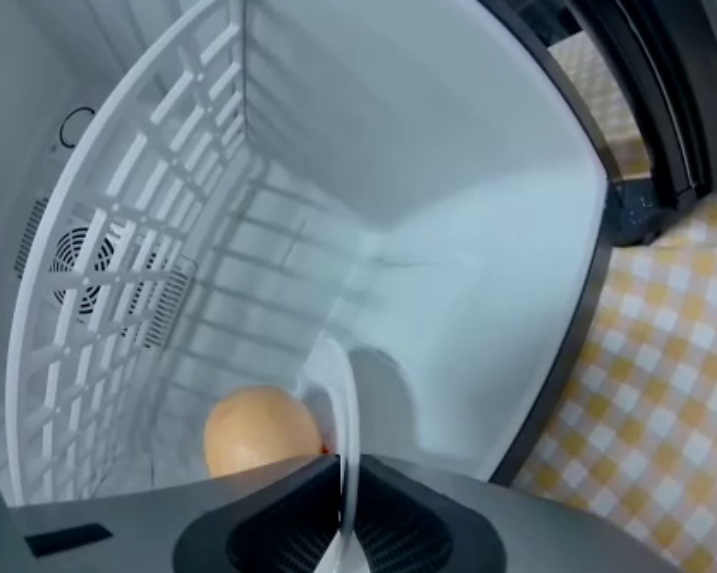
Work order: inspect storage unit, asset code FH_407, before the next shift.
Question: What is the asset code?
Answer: FH_407

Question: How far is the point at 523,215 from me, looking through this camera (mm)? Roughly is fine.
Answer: Depth: 120 mm.

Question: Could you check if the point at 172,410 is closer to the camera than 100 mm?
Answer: no

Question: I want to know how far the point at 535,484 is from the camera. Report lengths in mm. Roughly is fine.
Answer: The point at 535,484 sits about 92 mm away.

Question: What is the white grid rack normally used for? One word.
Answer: Storage

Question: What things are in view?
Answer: White container, grid divider, round orange object, gripper, checked cloth

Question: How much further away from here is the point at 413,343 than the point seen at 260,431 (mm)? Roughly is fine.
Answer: Around 47 mm, I think.

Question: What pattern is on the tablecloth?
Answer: It has a yellow and white checked pattern.

